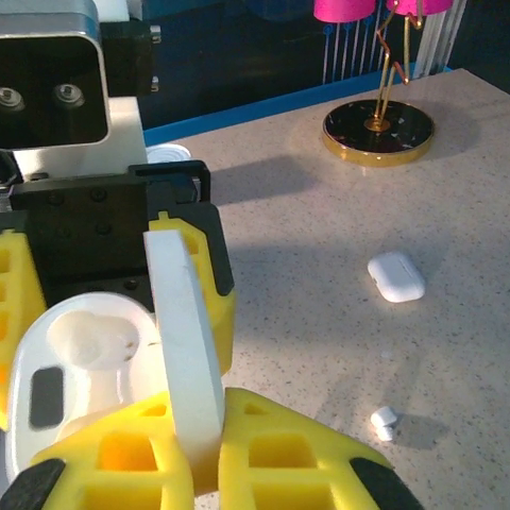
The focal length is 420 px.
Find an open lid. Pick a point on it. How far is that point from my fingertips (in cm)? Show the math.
Where the fingertips would meet: pixel (205, 413), depth ≈ 9.3 cm
Open lid: pixel (181, 339), depth ≈ 8.0 cm
Forward = object depth - fingertip depth = 8.0 - 9.3 = -1.3 cm
Right of the fingertips ≈ -0.5 cm
Down from the fingertips ≈ -1.9 cm
Distance = √(forward² + right² + down²) = √((-1.3)² + (-0.5)² + (-1.9)²) = 2.4 cm
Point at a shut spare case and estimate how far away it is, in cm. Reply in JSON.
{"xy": [395, 276], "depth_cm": 42.2}
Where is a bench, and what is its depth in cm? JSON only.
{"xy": [453, 191], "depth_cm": 52.4}
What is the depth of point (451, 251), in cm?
46.0
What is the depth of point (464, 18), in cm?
71.0
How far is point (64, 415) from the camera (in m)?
0.10
